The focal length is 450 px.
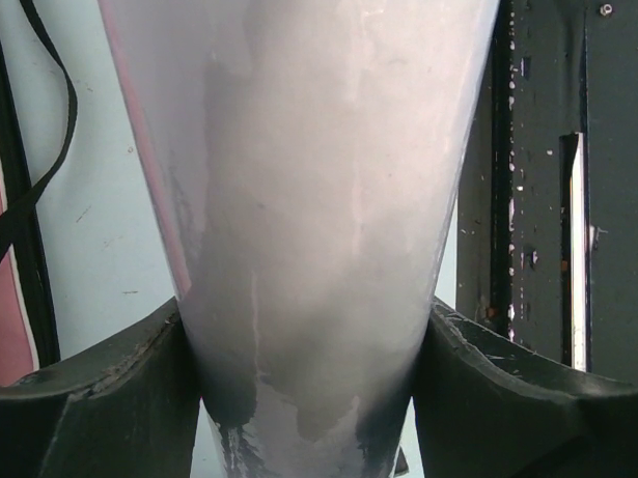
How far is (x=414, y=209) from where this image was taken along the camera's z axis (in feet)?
0.24

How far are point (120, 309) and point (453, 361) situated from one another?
0.28m

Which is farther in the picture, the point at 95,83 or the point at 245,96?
the point at 95,83

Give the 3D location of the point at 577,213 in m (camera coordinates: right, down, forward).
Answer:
(0.198, -0.020, 0.343)

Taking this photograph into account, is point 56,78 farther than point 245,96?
Yes

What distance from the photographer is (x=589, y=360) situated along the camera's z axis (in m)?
0.33

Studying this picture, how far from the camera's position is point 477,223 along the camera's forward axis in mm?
344

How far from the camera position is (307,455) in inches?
4.15

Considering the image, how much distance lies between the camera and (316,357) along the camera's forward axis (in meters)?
0.09

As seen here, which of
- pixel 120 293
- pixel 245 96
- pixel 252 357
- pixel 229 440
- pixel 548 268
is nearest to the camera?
pixel 245 96

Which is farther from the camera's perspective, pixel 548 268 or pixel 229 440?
pixel 548 268

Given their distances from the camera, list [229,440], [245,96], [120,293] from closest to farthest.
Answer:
[245,96] < [229,440] < [120,293]

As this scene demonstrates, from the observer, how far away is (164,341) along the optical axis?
96 millimetres

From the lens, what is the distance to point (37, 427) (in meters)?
0.05

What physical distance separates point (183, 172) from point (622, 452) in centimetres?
6.7

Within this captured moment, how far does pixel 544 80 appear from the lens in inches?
13.96

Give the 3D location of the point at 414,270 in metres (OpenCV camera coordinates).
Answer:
(0.018, 0.006, 0.082)

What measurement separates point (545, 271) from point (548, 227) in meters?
0.03

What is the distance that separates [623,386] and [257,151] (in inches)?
2.44

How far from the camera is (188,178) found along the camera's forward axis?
0.226 feet

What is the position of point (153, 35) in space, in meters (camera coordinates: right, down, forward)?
(-0.022, -0.027, 0.058)

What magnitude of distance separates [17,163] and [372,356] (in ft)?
1.06

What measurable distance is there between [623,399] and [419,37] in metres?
0.05
